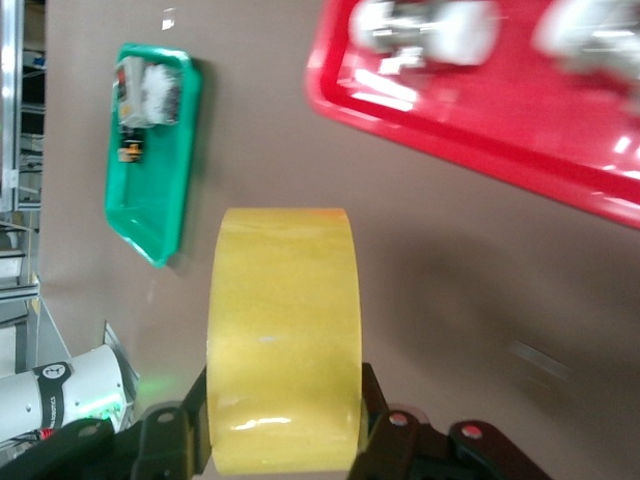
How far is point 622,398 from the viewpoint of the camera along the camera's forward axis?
260 mm

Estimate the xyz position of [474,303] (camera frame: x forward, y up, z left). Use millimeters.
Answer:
(324, -51, -125)

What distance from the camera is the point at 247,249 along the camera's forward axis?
0.148m

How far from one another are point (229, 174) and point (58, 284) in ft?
3.039

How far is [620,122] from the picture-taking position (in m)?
0.247

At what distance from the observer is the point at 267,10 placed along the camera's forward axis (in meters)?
0.474

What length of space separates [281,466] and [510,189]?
0.828 ft

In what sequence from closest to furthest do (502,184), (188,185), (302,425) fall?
(302,425) < (502,184) < (188,185)

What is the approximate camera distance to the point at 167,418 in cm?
11.6

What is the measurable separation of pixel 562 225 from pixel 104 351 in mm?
900

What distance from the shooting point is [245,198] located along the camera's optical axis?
52.5 cm

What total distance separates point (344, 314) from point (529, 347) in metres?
0.224

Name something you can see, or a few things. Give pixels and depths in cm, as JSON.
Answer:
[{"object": "tape", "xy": [283, 330], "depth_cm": 13.4}]

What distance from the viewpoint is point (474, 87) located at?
1.021 ft

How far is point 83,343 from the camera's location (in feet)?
3.408

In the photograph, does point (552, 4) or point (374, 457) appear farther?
point (552, 4)

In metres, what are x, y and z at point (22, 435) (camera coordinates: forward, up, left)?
(0.730, -0.359, 0.545)

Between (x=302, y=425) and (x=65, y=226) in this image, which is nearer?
(x=302, y=425)
